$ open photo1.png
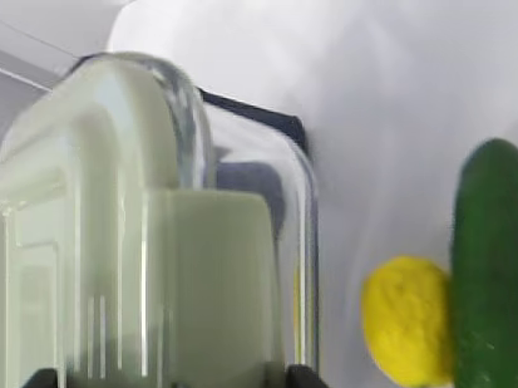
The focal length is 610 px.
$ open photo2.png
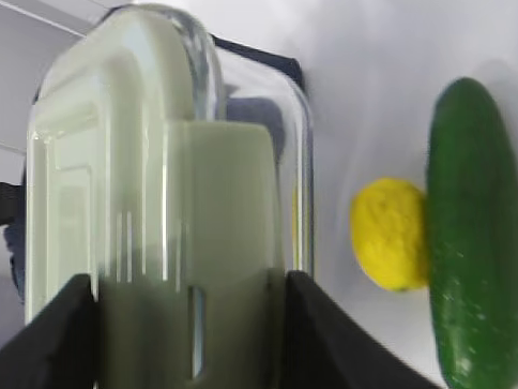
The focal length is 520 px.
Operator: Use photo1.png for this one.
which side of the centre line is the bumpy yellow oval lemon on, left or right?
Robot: right
